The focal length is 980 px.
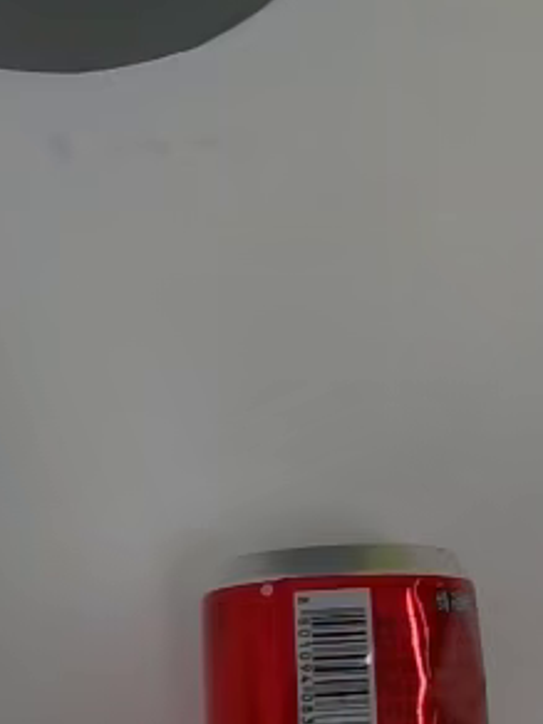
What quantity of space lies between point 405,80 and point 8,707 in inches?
7.06

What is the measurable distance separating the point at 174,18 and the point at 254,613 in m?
0.149

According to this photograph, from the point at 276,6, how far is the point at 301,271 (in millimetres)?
74

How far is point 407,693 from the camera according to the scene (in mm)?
157

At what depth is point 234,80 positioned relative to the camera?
0.258 metres

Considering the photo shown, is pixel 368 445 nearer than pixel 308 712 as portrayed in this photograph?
No

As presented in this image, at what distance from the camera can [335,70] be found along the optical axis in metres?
0.261

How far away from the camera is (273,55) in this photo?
0.261 metres

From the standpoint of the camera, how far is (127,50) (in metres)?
0.253

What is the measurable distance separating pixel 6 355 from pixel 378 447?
8.7cm

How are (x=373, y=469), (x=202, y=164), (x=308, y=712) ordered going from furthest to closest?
(x=202, y=164) > (x=373, y=469) > (x=308, y=712)

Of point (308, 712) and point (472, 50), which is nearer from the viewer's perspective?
point (308, 712)

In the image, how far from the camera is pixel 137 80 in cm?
25.6

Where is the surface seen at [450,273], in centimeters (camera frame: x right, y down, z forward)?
(4.4, -2.1, 24.1)

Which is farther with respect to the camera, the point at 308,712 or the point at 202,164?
the point at 202,164

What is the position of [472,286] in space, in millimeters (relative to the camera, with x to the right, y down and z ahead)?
(49, -18, 240)

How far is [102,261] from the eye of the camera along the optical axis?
0.238 metres

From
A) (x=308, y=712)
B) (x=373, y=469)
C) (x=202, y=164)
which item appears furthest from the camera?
(x=202, y=164)

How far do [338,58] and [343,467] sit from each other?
0.108 metres

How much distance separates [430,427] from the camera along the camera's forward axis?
0.741ft

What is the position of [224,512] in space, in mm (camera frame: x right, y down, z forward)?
(-10, 34, 216)

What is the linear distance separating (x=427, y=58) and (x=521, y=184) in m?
0.042

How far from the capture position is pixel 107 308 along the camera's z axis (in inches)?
9.19
